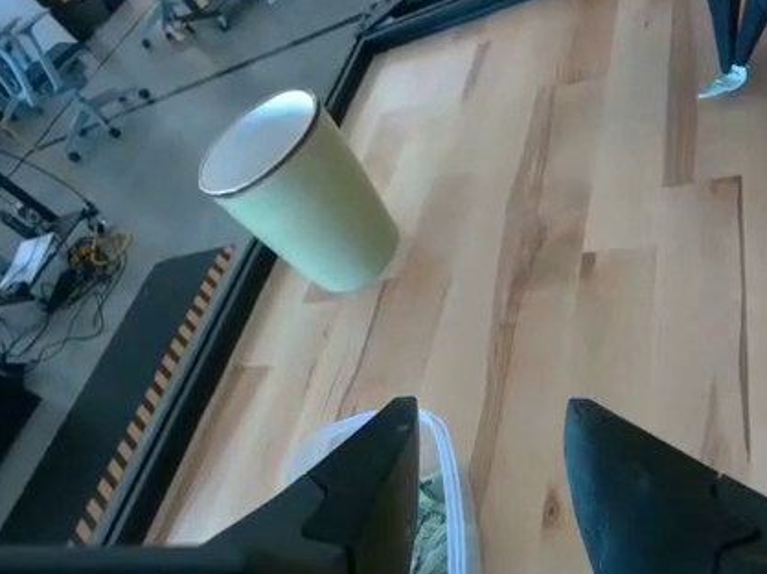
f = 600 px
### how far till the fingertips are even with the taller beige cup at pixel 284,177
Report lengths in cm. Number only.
26.9

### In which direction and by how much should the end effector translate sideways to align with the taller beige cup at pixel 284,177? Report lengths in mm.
left 105

